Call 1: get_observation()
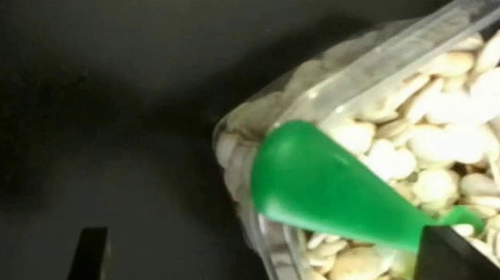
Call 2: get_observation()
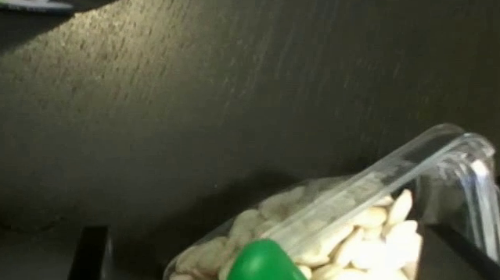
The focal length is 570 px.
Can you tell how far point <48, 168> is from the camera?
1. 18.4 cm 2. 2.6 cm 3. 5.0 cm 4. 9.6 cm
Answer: 1. 18.4 cm
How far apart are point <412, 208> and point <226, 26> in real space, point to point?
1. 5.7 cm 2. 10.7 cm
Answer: 2. 10.7 cm
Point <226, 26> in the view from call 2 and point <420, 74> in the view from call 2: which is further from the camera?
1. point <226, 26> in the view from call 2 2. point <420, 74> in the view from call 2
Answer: 2. point <420, 74> in the view from call 2
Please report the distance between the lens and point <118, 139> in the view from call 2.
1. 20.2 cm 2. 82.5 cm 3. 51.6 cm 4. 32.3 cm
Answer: 1. 20.2 cm
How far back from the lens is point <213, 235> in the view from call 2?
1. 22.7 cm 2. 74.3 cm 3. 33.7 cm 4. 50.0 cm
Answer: 1. 22.7 cm
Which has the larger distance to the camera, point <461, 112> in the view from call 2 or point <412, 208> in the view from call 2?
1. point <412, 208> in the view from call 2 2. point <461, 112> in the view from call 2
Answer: 2. point <461, 112> in the view from call 2
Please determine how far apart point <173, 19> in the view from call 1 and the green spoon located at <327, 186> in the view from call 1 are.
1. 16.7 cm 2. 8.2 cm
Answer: 2. 8.2 cm
